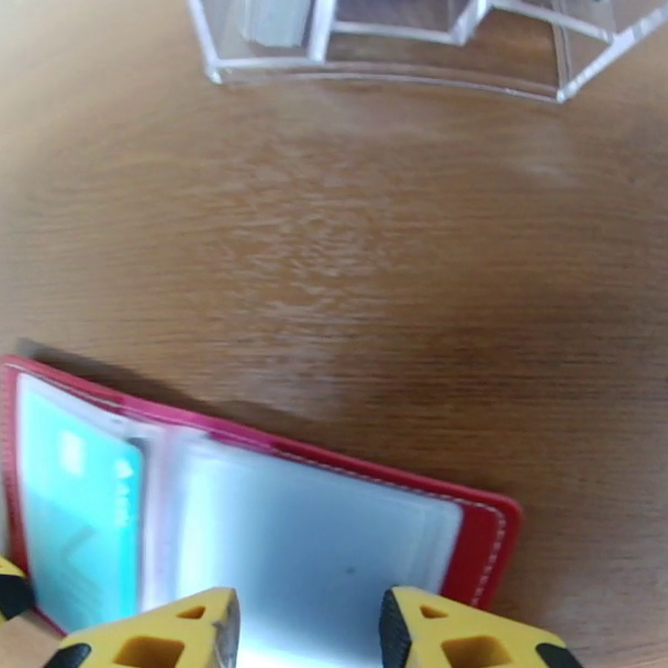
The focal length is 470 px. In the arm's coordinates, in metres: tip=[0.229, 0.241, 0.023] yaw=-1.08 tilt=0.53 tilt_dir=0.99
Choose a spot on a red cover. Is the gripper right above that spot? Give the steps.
Red cover: pixel (492, 515)
Where the gripper would land: (352, 568)
Offset right in the image ≈ 0.033 m
Offset up in the image ≈ 0.014 m
Image right, in the arm's axes = (cos(yaw), sin(yaw)) = (cos(-1.08), sin(-1.08)) = (0.471, -0.882)
Image up, in the arm's axes = (-sin(yaw), cos(yaw)) = (0.882, 0.471)
Move = offset right · image right + offset up · image up = 0.033 · (0.471, -0.882) + 0.014 · (0.882, 0.471) = (0.028, -0.023) m
Target = tip + move = (0.229, 0.241) + (0.028, -0.023) = (0.257, 0.218) m
Distance to move = √(0.028² + (-0.023)²) = 0.036 m
Lined up (within 0.02 m)? 0.036 ≥ 0.02, so no
